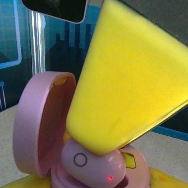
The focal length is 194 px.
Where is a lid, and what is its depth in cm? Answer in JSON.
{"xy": [36, 125], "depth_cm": 5.5}
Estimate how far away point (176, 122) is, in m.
0.653
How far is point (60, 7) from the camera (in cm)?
11.9
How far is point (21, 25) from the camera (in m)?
0.683
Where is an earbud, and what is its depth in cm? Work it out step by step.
Position in the image: (93, 167)
Endpoints: (61, 158), (124, 174)
Size in the image = √((124 - 61)² + (174 - 158)²) = 65 px
Real size ≈ 2.1 cm
Distance = focal length × real size / size in the image = 194 × 2.1 / 65 = 6.3 cm
